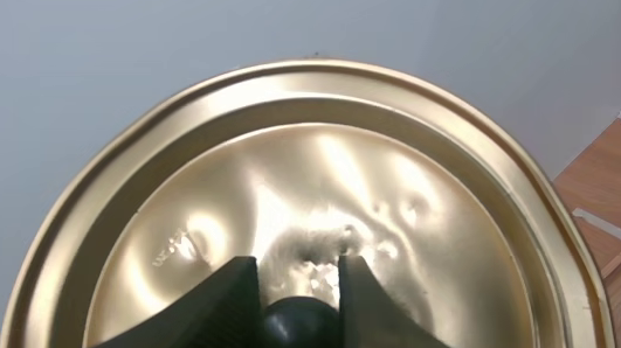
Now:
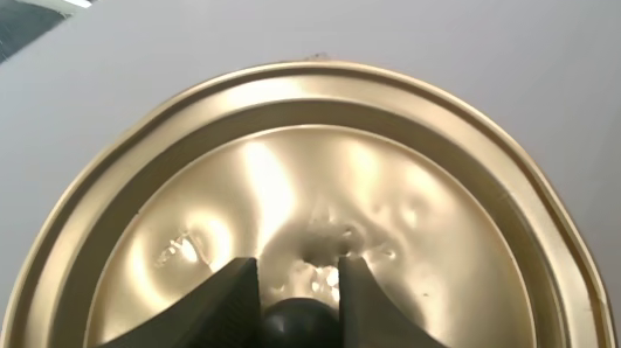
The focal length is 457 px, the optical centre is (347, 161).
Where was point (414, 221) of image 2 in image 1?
moved
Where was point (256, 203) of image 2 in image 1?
moved
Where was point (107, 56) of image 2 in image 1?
out of view
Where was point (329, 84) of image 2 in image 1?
moved
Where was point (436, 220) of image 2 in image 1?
moved
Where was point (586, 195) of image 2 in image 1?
[429, 25]
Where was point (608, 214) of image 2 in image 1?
[455, 48]
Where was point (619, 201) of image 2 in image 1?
[466, 32]
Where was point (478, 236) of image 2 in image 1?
moved
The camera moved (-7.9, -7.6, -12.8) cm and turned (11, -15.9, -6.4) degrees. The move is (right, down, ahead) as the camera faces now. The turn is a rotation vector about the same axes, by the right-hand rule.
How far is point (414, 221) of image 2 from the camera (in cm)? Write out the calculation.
Same point in image 1: it moved, so can't triangulate
Depth by eye ≈ 15.0 cm
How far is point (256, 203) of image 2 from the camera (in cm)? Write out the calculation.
Same point in image 1: it moved, so can't triangulate
Depth by eye ≈ 15.2 cm
